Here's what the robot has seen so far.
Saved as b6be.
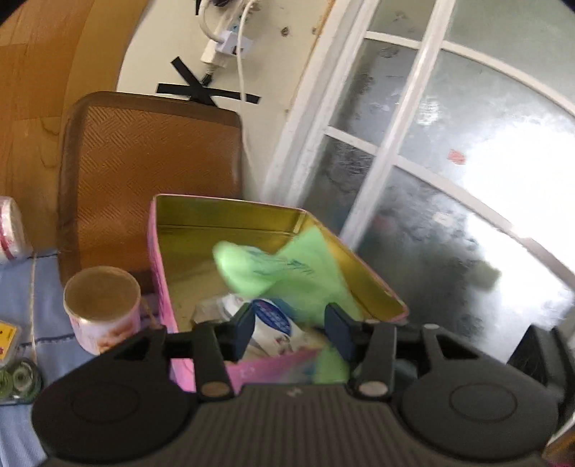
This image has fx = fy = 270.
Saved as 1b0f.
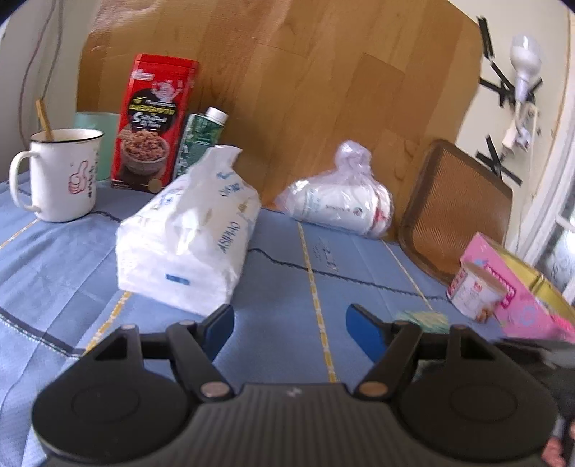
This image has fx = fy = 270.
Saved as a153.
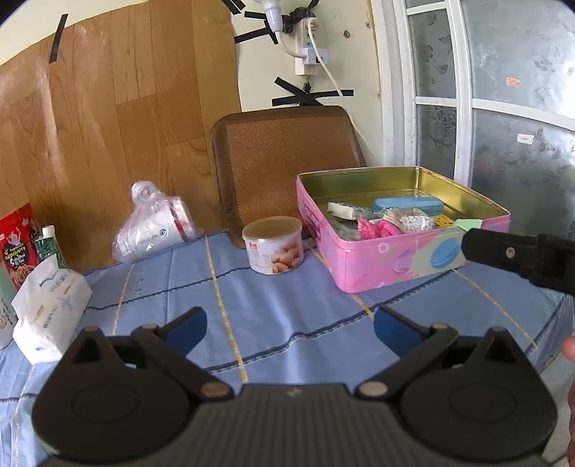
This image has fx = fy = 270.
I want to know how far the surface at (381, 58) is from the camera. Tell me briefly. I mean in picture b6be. Roughly 47 centimeters.
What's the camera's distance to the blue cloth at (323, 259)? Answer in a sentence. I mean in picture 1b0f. I'd say 31 centimeters.
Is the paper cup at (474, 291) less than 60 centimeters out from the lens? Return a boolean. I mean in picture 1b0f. true
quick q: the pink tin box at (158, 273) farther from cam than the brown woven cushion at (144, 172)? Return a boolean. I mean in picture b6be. false
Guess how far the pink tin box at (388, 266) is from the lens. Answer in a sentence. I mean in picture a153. The pink tin box at (388, 266) sits about 30 centimeters away.
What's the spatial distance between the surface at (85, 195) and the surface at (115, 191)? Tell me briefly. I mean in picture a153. About 7 centimeters.
